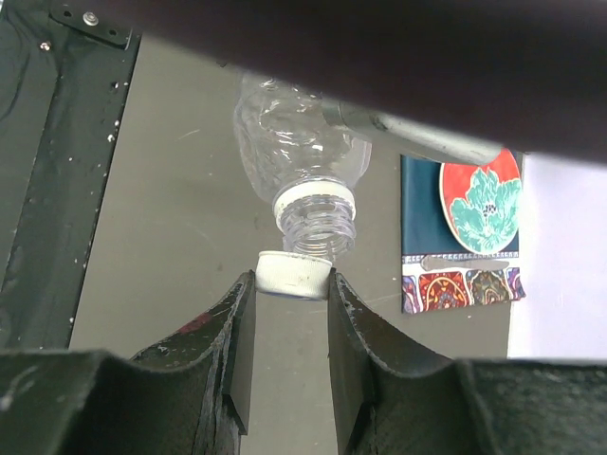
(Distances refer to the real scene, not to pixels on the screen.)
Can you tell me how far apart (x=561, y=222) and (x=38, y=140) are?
2.653ft

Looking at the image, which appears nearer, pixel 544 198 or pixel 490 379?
pixel 490 379

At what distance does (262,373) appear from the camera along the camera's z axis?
17.79 inches

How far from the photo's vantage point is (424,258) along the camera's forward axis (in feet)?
1.92

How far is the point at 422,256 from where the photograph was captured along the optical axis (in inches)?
22.97

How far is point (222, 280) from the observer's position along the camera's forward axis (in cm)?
43.3

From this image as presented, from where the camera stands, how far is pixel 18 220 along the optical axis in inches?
13.23

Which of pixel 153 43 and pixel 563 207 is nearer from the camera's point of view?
pixel 153 43

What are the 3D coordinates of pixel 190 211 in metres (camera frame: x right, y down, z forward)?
(-0.127, -0.021, 0.418)

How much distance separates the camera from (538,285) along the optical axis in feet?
2.29

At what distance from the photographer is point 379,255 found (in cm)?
54.9

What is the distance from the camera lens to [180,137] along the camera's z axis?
0.42 m

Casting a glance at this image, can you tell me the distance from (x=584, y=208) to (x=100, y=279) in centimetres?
77.0

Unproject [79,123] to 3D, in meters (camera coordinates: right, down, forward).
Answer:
(-0.223, -0.106, 0.366)

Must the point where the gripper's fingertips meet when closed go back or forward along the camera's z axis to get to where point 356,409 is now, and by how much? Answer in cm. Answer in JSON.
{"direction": "back", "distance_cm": 8.3}

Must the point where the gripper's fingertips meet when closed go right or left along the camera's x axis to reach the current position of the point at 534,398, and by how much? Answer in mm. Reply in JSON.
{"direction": "right", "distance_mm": 24}

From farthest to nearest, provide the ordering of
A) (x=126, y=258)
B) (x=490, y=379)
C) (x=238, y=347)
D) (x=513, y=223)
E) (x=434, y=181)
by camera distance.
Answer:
(x=513, y=223)
(x=434, y=181)
(x=126, y=258)
(x=238, y=347)
(x=490, y=379)

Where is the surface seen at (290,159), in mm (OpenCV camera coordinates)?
(-5, -28, 149)

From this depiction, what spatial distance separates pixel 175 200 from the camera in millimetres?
411

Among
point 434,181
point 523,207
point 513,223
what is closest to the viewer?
point 434,181

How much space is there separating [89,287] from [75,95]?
0.19m

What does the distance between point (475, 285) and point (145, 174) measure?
0.55 metres

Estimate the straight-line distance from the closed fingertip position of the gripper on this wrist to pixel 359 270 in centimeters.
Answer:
39.2

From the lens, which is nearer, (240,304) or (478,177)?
(240,304)

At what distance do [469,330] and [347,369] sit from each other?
0.65 m

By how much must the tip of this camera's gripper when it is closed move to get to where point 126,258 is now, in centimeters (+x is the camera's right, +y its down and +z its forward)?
(-18.0, 0.9, 23.5)

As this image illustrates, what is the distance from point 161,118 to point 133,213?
11.0 centimetres
